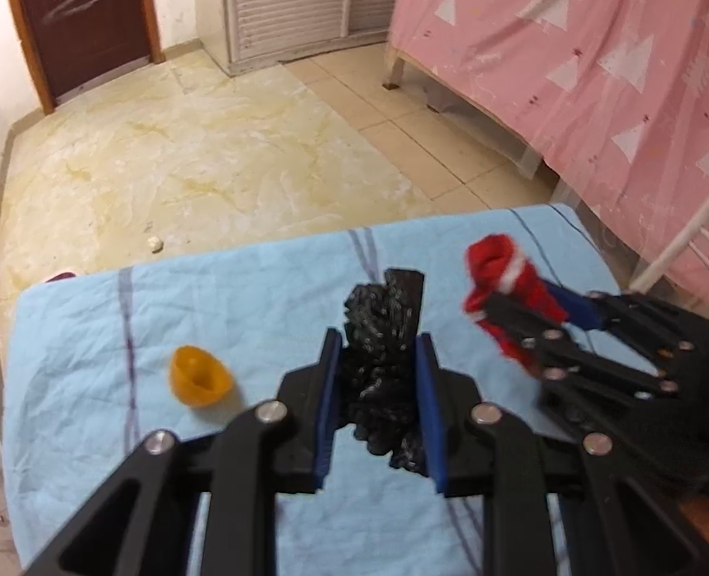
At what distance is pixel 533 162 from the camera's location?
1.258 m

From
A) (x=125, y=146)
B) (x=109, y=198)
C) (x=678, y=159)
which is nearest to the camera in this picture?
(x=678, y=159)

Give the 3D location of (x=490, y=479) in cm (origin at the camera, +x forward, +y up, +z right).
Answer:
(6.4, -4.0, 2.7)

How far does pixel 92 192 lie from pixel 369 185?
1209 millimetres

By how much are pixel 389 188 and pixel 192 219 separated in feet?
2.469

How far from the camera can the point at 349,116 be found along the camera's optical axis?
160.3cm

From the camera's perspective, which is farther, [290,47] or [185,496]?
[290,47]

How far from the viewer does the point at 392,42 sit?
5.026 feet

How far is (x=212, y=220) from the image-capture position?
4.094 feet

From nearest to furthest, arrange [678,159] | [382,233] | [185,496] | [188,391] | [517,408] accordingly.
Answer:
[185,496] → [188,391] → [517,408] → [382,233] → [678,159]

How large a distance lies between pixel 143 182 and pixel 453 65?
1.411m

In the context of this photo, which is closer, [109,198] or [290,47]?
[109,198]

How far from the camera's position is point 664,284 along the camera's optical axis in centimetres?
108.0

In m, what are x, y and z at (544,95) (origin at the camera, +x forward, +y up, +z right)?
(1.103, 0.706, 0.701)

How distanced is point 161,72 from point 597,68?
7.551 feet

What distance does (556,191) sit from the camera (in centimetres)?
122.1

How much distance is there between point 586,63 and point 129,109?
84.99 inches

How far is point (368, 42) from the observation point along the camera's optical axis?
2.046m

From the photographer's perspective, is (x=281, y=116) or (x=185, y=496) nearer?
(x=185, y=496)

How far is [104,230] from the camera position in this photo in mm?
1183

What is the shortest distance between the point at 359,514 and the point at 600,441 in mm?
184

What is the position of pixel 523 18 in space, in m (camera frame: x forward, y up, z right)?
(1.000, 0.993, 0.622)

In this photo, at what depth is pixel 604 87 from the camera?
0.915m
